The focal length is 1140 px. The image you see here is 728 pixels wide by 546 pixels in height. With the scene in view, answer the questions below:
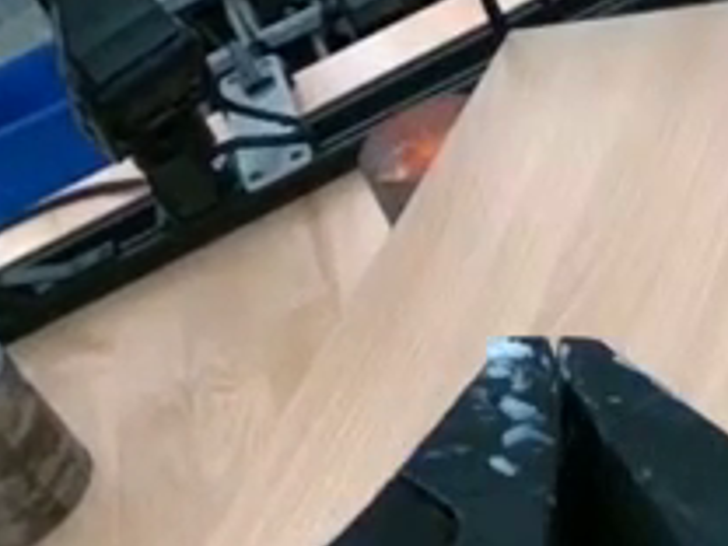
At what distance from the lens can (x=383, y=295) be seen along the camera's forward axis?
1.324 ft

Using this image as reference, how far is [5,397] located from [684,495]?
0.574 meters

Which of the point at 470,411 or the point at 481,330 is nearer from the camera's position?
the point at 470,411

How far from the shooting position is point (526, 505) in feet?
0.233

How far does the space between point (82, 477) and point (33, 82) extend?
233.2 centimetres

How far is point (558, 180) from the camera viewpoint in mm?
411

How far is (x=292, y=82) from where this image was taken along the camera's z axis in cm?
90.7

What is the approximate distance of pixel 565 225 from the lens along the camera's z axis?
0.388 meters

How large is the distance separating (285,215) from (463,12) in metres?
0.243

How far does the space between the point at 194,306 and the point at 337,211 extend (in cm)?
11.2

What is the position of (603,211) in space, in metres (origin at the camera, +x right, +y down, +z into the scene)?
(0.083, -0.021, 0.386)

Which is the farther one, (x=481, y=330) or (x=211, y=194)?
(x=211, y=194)

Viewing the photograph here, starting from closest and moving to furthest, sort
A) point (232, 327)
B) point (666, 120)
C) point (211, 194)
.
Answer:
1. point (666, 120)
2. point (232, 327)
3. point (211, 194)

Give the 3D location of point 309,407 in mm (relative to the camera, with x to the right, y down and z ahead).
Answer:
(-17, 43, 375)

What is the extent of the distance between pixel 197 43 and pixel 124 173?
237 millimetres

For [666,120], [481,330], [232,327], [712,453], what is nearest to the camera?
[712,453]

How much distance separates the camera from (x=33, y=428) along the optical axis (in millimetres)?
618

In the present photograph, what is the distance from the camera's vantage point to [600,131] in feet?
1.388

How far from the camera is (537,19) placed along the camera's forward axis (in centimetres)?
83.2

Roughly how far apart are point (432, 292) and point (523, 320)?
0.042m

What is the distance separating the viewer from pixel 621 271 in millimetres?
359

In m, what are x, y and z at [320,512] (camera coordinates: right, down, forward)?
(-0.012, 0.069, 0.337)
